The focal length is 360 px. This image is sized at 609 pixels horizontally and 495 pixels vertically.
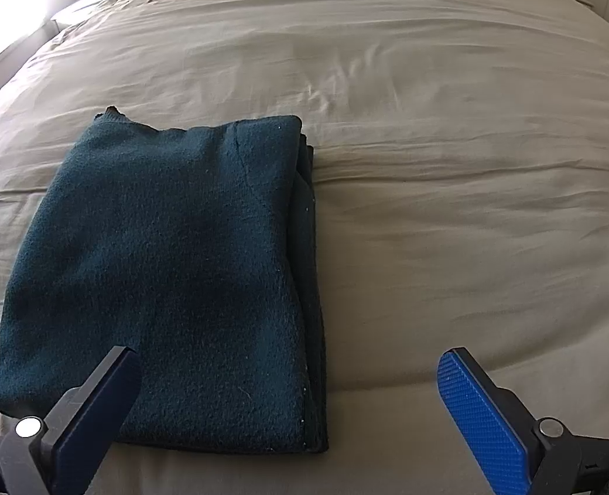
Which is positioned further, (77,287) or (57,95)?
(57,95)

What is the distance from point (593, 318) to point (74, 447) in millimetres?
310

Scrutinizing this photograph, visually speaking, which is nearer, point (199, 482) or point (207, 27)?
point (199, 482)

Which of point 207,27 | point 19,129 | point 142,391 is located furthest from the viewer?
point 207,27

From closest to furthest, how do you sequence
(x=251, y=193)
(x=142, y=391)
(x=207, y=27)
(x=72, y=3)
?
1. (x=142, y=391)
2. (x=251, y=193)
3. (x=207, y=27)
4. (x=72, y=3)

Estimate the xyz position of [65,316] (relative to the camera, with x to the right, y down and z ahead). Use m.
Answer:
(-0.141, 0.041, 0.176)

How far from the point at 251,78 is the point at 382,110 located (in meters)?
0.171

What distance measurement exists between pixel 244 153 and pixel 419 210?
14.0 centimetres

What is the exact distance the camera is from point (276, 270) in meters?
0.196

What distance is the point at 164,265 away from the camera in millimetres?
197

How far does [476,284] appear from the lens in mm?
232

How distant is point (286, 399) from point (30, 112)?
622mm

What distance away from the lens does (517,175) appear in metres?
0.289

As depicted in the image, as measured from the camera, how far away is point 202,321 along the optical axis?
180mm

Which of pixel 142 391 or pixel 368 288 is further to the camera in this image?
pixel 368 288

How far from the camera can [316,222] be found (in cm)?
27.0

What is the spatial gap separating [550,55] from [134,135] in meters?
0.650

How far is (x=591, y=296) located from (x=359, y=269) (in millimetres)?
193

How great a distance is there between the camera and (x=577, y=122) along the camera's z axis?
0.340 meters

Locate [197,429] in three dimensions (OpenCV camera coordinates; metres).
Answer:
(-0.049, 0.086, 0.148)

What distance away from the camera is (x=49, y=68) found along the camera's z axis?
1.873ft

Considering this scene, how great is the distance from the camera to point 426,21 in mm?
511

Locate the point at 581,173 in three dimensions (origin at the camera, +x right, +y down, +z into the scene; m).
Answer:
(0.292, -0.076, 0.289)
